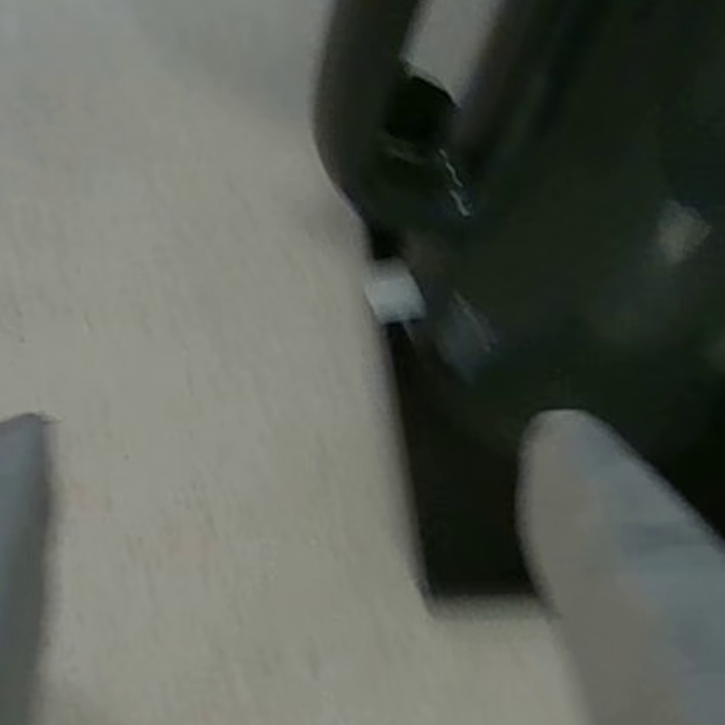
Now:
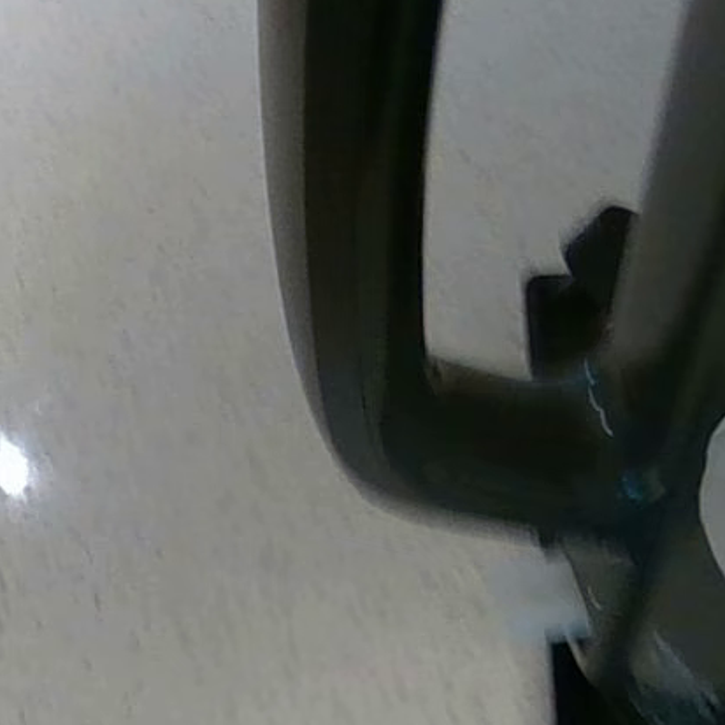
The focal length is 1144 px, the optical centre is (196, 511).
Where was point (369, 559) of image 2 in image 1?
[265, 298]
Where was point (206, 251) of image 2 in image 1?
[119, 93]
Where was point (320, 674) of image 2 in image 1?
[244, 366]
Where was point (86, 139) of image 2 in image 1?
out of view
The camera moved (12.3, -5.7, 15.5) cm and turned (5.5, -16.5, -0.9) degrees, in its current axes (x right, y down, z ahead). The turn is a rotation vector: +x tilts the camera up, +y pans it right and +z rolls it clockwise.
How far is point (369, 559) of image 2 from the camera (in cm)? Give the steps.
In image 1: (265, 298)
Lens distortion: small
Corrected for the turn = (265, 298) rotated by (-5.5, 16.5, 0.9) degrees = (611, 405)
Parallax in x = 611 - 369 = 242 px
Pixels from centre = 611 - 196 = 415 px
Depth = (focal length * move right - pixels from centre * move ahead) / parallax = (1144 * 12.3 - 415 * 15.5) / 242 = (14071.2 - 6432.5) / 242 = 7638.7 / 242 = 31.6 cm
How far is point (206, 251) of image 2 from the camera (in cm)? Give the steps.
In image 1: (119, 93)
Lens distortion: small
Corrected for the turn = (119, 93) rotated by (-5.5, 16.5, 0.9) degrees = (456, 208)
Parallax in x = 456 - 206 = 250 px
Pixels from centre = 456 - 196 = 260 px
Depth = (focal length * move right - pixels from centre * move ahead) / parallax = (1144 * 12.3 - 260 * 15.5) / 250 = (14071.2 - 4030) / 250 = 10041.2 / 250 = 40.2 cm
